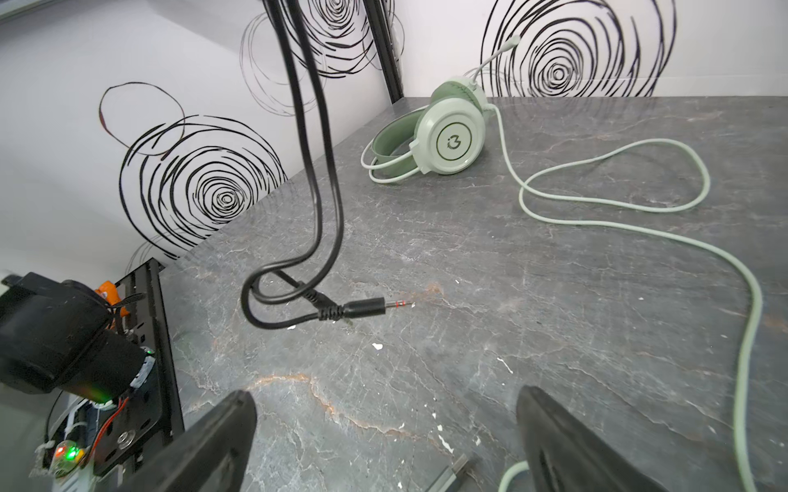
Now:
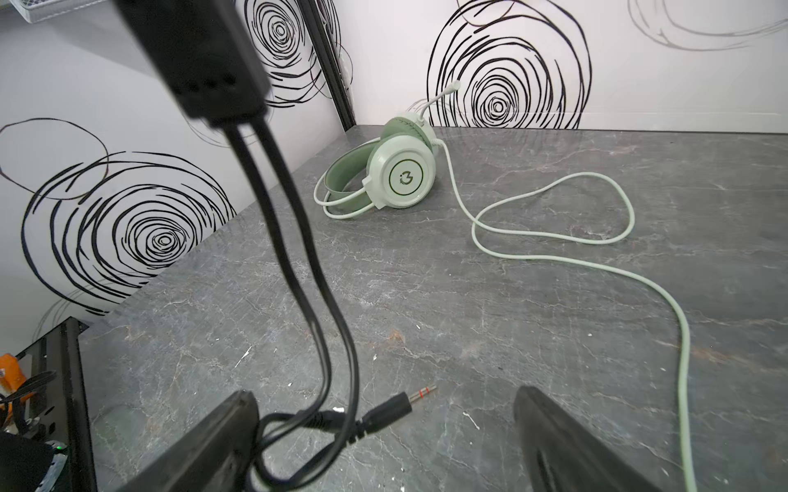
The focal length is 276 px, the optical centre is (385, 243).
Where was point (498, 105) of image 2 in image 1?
[558, 72]
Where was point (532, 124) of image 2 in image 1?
[596, 93]
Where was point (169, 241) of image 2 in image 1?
[230, 200]
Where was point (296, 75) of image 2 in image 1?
[349, 45]
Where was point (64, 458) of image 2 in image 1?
[153, 360]
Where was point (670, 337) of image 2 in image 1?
[738, 306]
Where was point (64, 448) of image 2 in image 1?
[153, 353]
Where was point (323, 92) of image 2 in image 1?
[373, 64]
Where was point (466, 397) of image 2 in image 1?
[501, 345]
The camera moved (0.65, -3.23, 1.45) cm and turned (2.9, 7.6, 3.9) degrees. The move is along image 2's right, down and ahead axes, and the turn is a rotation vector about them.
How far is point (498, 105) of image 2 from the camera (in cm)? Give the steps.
Same point in image 1: (558, 72)
Lens distortion: small, but non-square pixels can throw off triangulation
Depth ≈ 55.2 cm
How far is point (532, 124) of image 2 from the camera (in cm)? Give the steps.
Same point in image 1: (596, 93)
Lens distortion: small, but non-square pixels can throw off triangulation
Depth ≈ 53.0 cm
